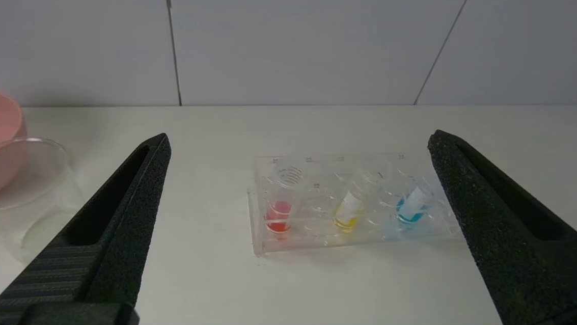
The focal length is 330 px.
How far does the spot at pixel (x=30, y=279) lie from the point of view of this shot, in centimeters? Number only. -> 6.4
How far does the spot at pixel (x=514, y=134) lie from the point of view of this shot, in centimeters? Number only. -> 57.4
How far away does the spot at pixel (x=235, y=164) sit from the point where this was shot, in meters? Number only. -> 0.443
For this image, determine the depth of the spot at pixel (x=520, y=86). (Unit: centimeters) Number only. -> 61.0
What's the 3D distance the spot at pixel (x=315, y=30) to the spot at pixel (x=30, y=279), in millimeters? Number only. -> 449
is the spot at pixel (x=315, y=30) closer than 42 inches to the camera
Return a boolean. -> True
